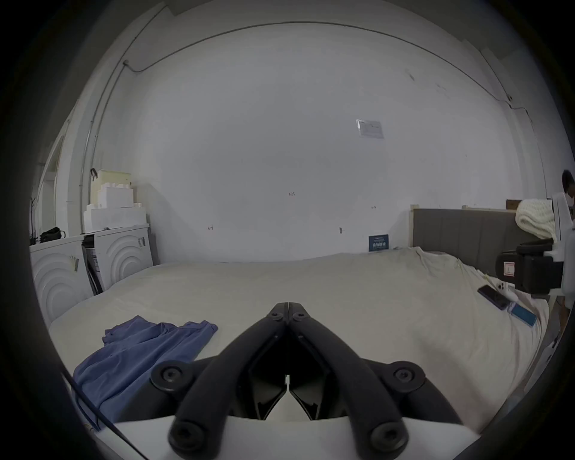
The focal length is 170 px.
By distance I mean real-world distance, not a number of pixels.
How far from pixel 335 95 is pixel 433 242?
1.309 meters

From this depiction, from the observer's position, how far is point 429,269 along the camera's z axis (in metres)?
0.637

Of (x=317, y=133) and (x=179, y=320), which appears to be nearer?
(x=179, y=320)

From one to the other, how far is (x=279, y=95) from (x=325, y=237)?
3.913 feet

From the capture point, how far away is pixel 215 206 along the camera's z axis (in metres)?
1.204

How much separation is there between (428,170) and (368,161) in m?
0.621

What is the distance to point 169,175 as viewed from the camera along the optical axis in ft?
3.904

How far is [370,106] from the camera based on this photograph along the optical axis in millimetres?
1055

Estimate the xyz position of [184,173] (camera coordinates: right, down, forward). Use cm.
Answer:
(-86.1, -46.9, 118.3)

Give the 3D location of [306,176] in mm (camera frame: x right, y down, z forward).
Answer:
(126, -379, 1155)

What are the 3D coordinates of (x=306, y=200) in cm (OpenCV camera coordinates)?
(13.0, -21.1, 117.4)

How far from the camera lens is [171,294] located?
62.1 centimetres

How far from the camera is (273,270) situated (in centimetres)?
94.7

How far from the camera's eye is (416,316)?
14.79 inches

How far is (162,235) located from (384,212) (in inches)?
73.48

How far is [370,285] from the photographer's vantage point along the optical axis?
2.081 ft

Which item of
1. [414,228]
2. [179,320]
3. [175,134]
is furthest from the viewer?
[175,134]

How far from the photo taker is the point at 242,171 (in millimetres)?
1166

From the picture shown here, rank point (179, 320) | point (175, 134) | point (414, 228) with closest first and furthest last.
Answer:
point (179, 320), point (414, 228), point (175, 134)

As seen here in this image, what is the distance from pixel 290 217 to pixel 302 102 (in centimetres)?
91.7

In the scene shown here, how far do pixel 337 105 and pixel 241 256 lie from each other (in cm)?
140.7

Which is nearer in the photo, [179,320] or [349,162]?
[179,320]
